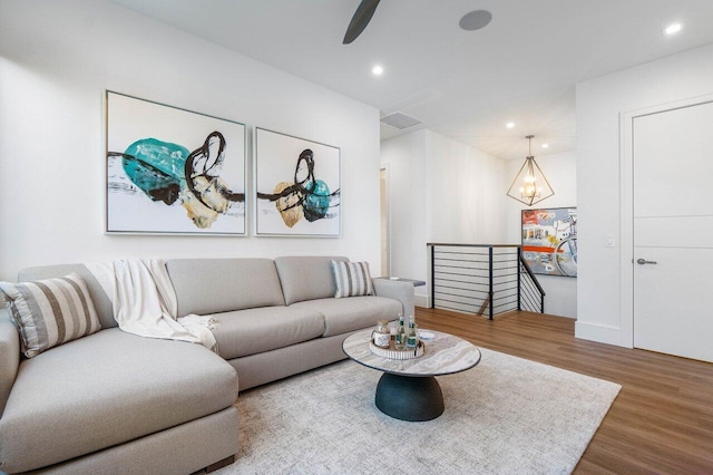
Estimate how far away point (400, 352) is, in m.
1.881
